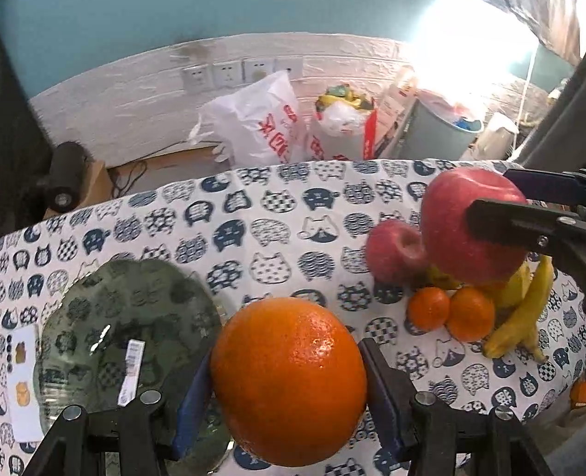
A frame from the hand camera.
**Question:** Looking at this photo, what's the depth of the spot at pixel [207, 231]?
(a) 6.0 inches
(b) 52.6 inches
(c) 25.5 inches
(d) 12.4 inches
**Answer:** d

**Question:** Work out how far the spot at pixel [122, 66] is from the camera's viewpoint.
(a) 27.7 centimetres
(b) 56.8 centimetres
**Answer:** b

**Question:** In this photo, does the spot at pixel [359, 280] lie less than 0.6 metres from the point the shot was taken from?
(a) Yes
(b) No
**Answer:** a

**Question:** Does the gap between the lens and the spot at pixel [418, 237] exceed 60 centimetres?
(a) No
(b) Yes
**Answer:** a

